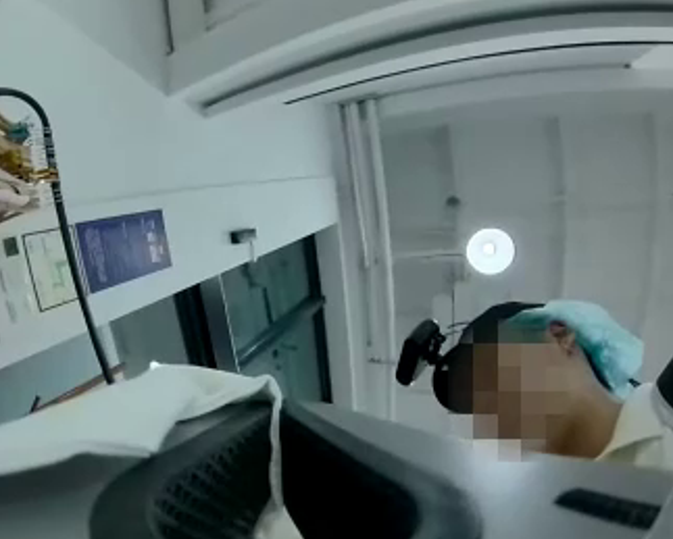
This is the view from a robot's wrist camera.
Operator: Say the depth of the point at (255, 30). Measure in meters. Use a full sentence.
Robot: The z-distance from the camera to the point at (255, 30) is 1.11 m.
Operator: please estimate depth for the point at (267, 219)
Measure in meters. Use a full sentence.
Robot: From the lens, the point at (267, 219) is about 2.25 m away.
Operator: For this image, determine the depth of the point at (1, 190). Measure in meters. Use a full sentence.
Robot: The z-distance from the camera to the point at (1, 190) is 0.38 m.
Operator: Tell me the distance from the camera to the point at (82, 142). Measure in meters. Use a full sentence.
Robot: In camera coordinates, the point at (82, 142) has a depth of 0.96 m.
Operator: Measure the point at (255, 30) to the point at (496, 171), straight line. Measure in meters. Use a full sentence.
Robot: distance from the point at (255, 30) to the point at (496, 171) is roughly 3.73 m
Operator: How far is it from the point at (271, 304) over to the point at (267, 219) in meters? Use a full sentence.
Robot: The point at (271, 304) and the point at (267, 219) are 1.11 m apart.
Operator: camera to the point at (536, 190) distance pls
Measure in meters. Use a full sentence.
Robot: From the lens, the point at (536, 190) is about 3.84 m away.
